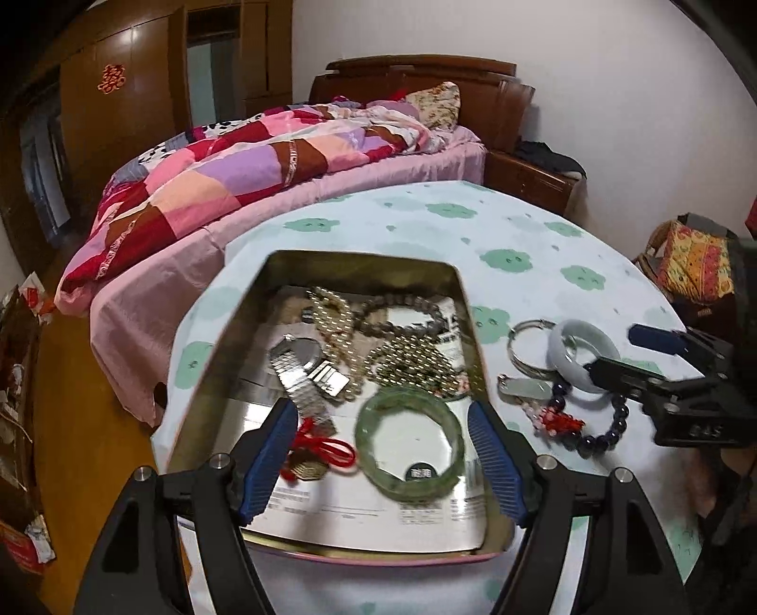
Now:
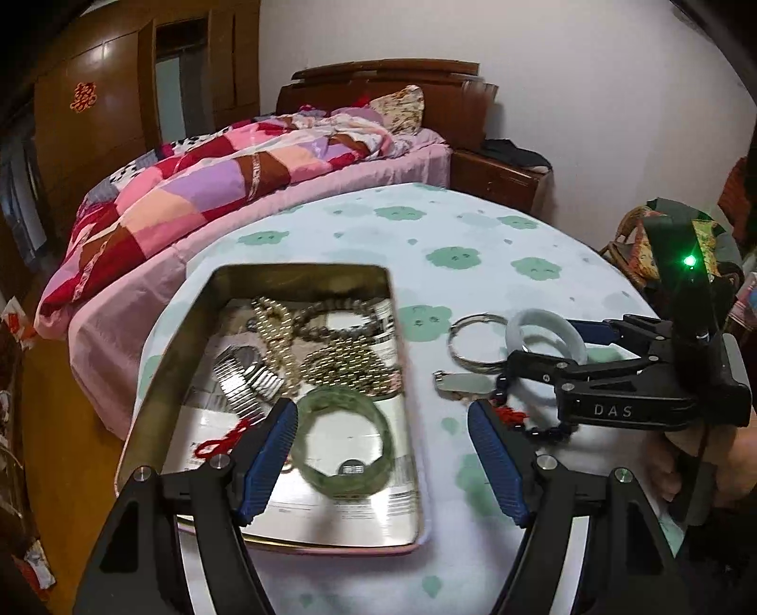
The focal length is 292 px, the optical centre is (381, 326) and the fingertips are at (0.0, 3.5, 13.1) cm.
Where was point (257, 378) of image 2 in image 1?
[319, 373]
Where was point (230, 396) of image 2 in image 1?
[291, 392]
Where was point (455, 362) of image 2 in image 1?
[515, 367]
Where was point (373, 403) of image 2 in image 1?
[445, 404]
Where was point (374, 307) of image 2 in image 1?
[437, 305]
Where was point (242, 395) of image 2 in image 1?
[305, 391]
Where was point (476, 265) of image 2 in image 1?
[528, 270]
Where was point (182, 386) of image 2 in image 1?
[230, 377]
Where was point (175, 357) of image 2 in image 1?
[224, 345]
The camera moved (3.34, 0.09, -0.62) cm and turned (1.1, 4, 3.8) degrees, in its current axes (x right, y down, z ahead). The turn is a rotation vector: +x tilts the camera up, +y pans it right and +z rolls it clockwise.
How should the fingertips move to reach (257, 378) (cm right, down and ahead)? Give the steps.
In image 1: (319, 373)
Lens distortion: too large to triangulate
Depth by eye ≈ 17.7 cm
Right of the camera ≈ -8.1 cm
Down from the camera ≈ 3.4 cm
From the fingertips = (right, down, depth) - fingertips = (-8.1, 3.4, 17.7) - (0.0, 3.5, 13.1) = (-8.1, -0.1, 4.6) cm
Between the fingers? no
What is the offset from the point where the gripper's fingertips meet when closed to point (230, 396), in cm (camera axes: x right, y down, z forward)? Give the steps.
In image 1: (291, 392)
Lens distortion: too large to triangulate
Depth by eye ≈ 15.5 cm
Right of the camera ≈ -9.1 cm
Down from the camera ≈ 4.2 cm
From the fingertips = (right, down, depth) - fingertips = (-9.1, 4.2, 15.5) - (0.0, 3.5, 13.1) = (-9.1, 0.7, 2.4) cm
Between the fingers? no
